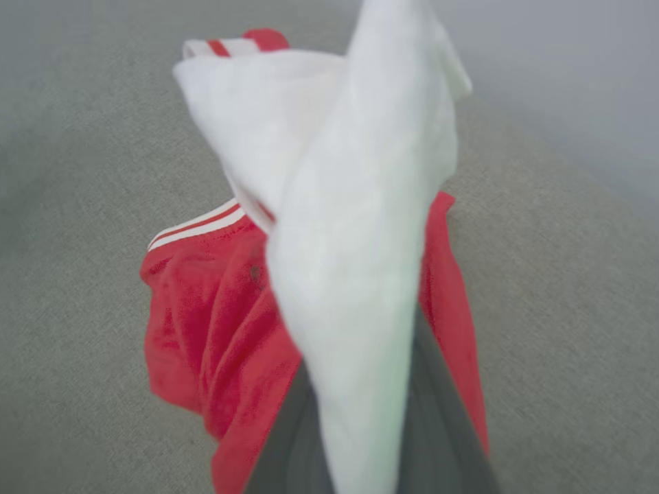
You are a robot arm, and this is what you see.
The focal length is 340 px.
Operator: Is the gap between the camera and point 7,362 smaller than 10 cm? Answer yes or no.
Robot: no
Operator: what depth is point 44,84 at
Answer in cm.
Robot: 35.0 cm
Operator: I want to know how far point 158,198 is from the camera. Answer in cm.
Robot: 27.7 cm
